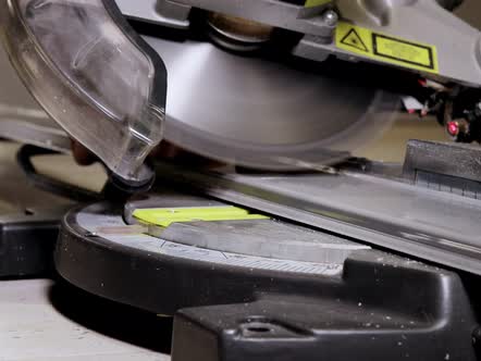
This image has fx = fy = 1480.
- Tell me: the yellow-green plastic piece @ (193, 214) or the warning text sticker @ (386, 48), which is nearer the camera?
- the yellow-green plastic piece
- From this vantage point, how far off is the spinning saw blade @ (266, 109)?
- around 107.9 centimeters
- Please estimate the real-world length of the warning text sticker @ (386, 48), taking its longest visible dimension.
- around 8.0 centimeters
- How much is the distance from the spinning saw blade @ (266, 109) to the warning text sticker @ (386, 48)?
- around 11.3 centimeters
